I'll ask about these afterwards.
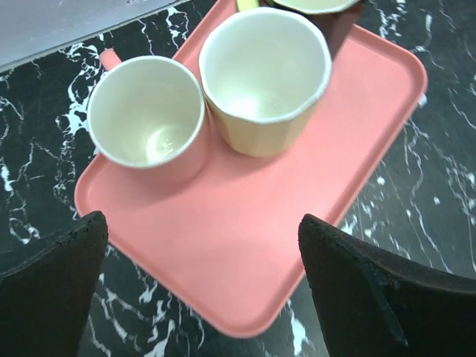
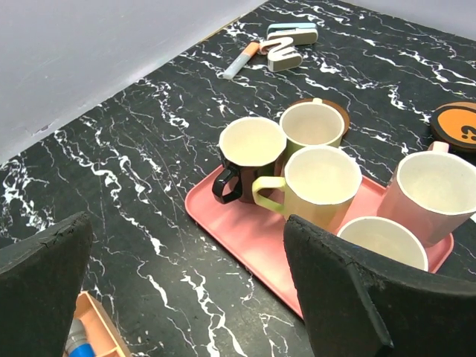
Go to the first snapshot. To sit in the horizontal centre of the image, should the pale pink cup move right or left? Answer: right
